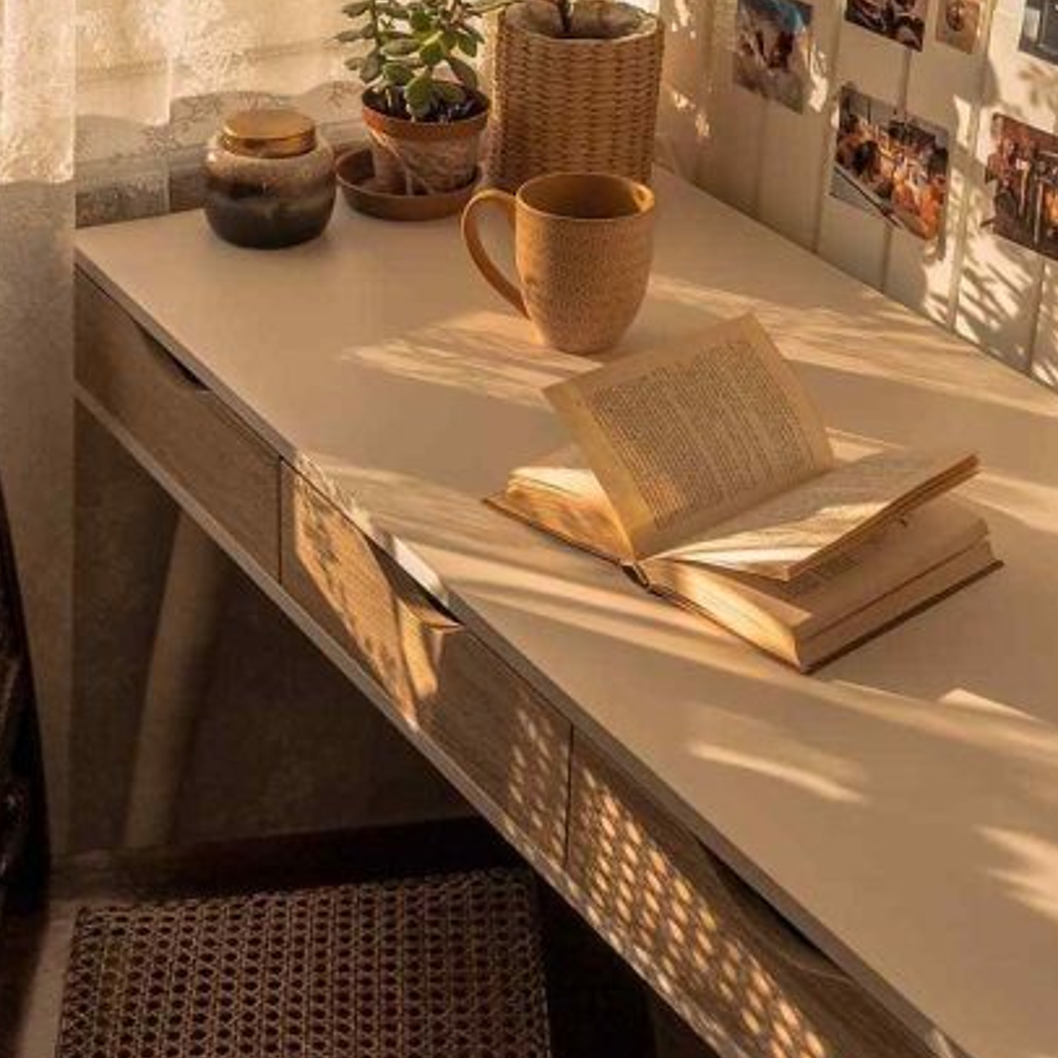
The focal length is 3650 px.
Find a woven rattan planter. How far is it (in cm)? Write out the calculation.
Location: (577, 89)
Edge pixels: (512, 183), (631, 6)
Size in the image = √((631 - 512)² + (183 - 6)²) = 213 px
Actual size ≈ 14.2 cm
Distance = focal length · actual size / size in the image = 3650 · 14.2 / 213 = 243.3 cm
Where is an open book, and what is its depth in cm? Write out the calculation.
Location: (749, 499)
Edge pixels: (551, 402), (983, 574)
Size in the image = √((983 - 551)² + (574 - 402)²) = 465 px
Actual size ≈ 25.6 cm
Distance = focal length · actual size / size in the image = 3650 · 25.6 / 465 = 200.9 cm
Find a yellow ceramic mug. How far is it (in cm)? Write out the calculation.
Location: (571, 256)
Edge pixels: (501, 186), (629, 332)
Size in the image = √((629 - 501)² + (332 - 186)²) = 194 px
Actual size ≈ 11.7 cm
Distance = focal length · actual size / size in the image = 3650 · 11.7 / 194 = 220.1 cm
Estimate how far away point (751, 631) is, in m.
1.935
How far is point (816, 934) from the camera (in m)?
1.743
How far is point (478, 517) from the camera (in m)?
2.034
